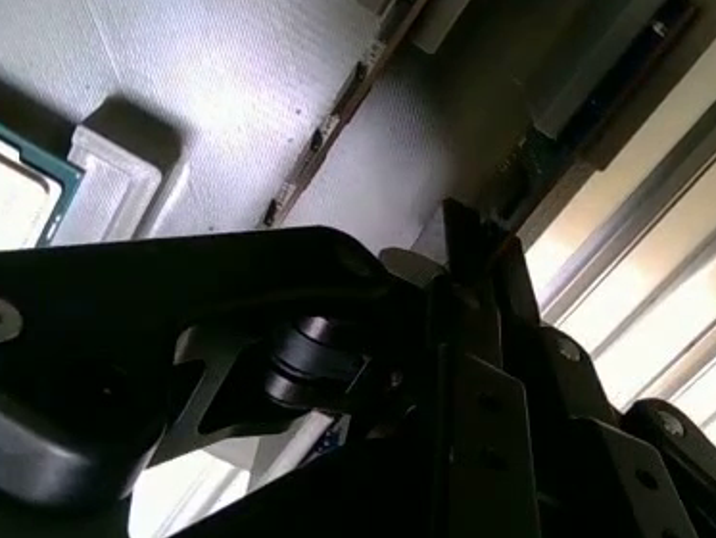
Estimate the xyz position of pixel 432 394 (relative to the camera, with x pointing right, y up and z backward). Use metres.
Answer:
(0.009, -0.015, -0.092)

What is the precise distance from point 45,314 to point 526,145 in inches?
3.86

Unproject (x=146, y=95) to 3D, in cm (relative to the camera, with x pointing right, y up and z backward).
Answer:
(-4.1, 3.4, -15.2)

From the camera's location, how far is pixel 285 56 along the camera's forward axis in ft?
0.480

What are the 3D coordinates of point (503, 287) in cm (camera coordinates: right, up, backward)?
(2.5, -0.3, -12.8)

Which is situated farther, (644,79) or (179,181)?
(179,181)

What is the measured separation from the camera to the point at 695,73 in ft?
0.477

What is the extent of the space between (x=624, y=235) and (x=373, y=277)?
0.245 feet

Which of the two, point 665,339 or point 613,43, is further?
point 665,339

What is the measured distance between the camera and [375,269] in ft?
0.391

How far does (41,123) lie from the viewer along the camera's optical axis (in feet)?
0.515

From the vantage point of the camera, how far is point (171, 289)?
0.310ft

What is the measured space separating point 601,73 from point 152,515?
0.567 ft

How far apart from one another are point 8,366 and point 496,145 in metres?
0.105

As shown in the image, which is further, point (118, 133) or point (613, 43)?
point (118, 133)

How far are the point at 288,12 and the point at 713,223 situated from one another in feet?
0.329

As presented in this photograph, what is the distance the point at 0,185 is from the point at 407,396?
0.094 metres

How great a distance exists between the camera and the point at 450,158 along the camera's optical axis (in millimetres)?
155

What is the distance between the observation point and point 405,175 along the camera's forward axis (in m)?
0.157

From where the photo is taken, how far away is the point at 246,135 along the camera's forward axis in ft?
0.508

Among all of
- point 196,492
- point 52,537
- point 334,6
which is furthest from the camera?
point 196,492

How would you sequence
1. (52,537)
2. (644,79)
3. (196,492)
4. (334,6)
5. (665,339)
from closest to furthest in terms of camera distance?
(52,537) → (644,79) → (334,6) → (665,339) → (196,492)

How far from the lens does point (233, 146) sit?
15.6cm
